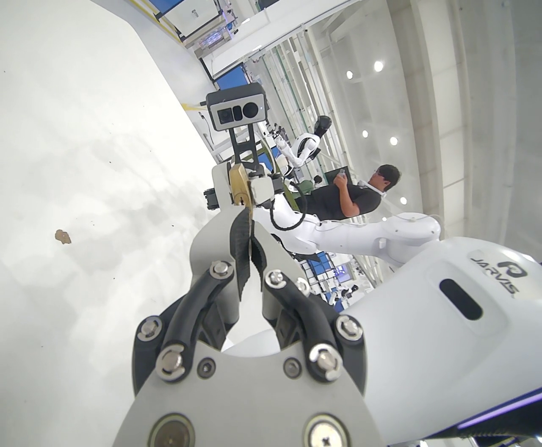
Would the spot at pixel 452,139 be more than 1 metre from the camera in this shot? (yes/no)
Yes
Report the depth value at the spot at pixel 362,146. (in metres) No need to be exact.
Close to 5.1 metres.
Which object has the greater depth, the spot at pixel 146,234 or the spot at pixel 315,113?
The spot at pixel 315,113 is the more distant one.
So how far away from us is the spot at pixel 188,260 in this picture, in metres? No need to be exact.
0.3 metres, roughly.
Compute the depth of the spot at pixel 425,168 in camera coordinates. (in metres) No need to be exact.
It's 3.9 metres away.
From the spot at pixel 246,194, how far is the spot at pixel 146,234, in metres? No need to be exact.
About 0.2 metres, straight-line.
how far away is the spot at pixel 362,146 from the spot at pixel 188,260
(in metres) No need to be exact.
Estimated: 6.0 metres.
